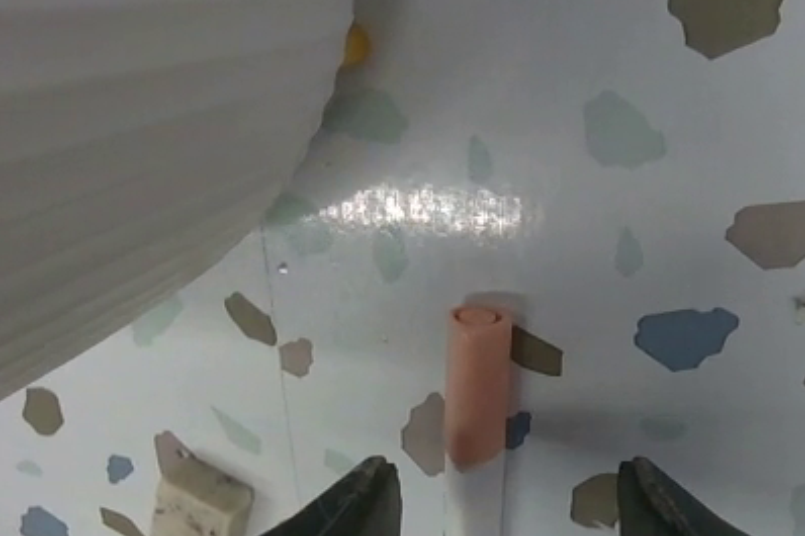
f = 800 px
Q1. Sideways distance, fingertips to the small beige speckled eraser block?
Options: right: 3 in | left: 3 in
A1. left: 3 in

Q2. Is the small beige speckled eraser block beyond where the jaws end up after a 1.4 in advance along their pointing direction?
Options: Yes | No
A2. No

